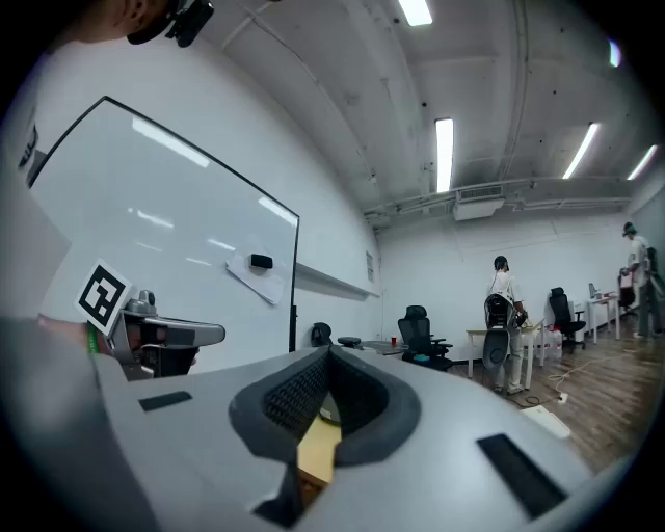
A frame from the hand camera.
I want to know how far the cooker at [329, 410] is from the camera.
Its depth is about 41.4cm.

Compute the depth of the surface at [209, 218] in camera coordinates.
About 48.5cm from the camera.

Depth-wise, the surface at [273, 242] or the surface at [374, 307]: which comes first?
Going with the surface at [273, 242].

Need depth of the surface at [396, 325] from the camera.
290.7cm, roughly.

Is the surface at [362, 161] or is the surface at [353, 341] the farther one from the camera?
The surface at [362, 161] sits farther back.

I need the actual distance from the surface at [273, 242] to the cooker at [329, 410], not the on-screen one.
Around 75.9cm.

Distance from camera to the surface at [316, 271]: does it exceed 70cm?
Yes.

